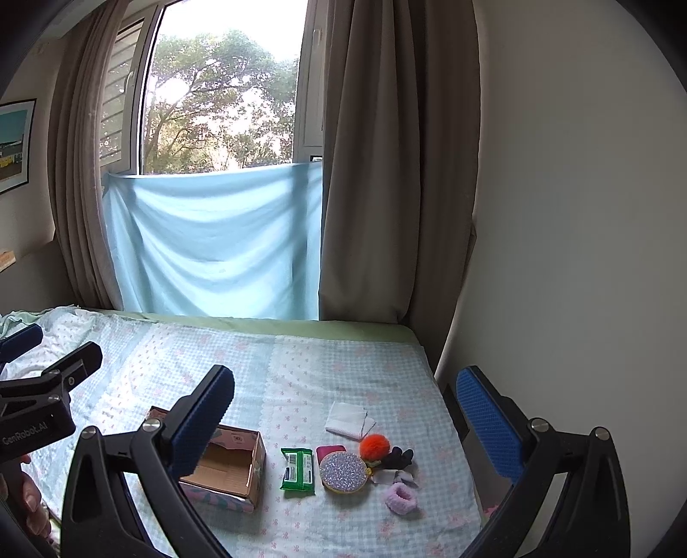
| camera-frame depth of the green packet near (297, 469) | 50.2 cm |
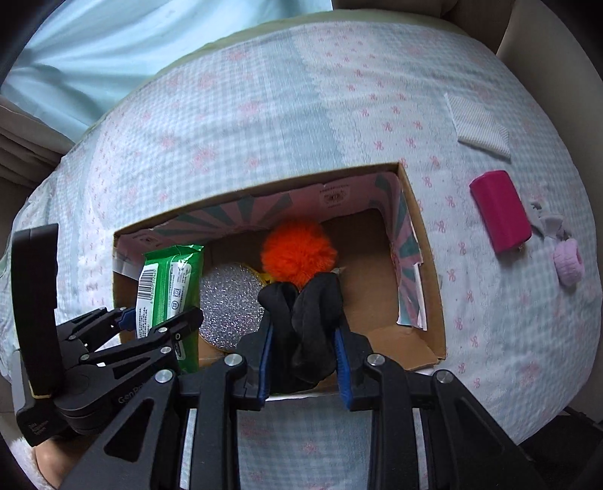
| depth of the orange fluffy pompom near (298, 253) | 21.2 cm |
